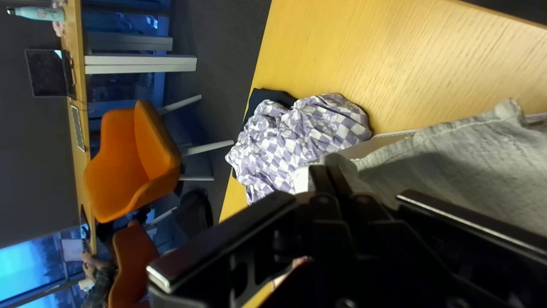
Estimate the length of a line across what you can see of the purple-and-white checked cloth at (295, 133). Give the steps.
Physical size ≈ 20.8 cm
Opposite edges: (236, 176), (345, 98)
Size in pixels = √((345 − 236)² + (176 − 98)²) = 134 px
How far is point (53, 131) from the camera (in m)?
2.36
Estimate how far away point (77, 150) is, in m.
2.33
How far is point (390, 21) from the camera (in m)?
0.39
